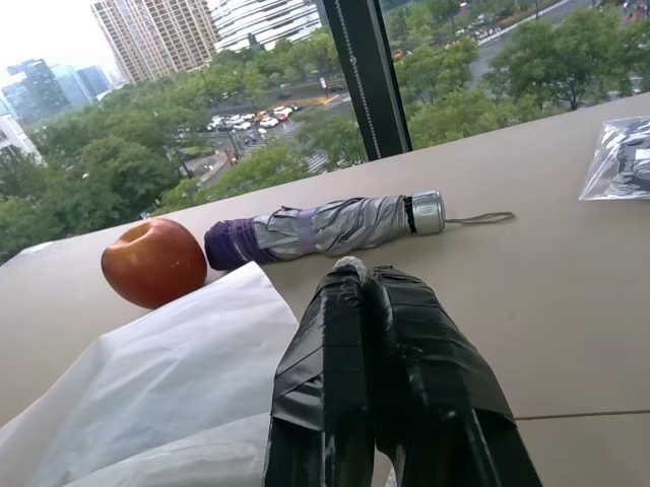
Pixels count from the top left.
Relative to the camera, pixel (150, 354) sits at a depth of 8.3 in.
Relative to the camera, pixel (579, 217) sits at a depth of 11.7 in.
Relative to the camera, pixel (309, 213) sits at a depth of 13.8 in.
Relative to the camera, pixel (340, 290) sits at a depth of 3.1 in.
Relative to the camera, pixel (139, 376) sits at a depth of 7.9 in.
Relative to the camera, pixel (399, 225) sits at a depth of 12.6 in.
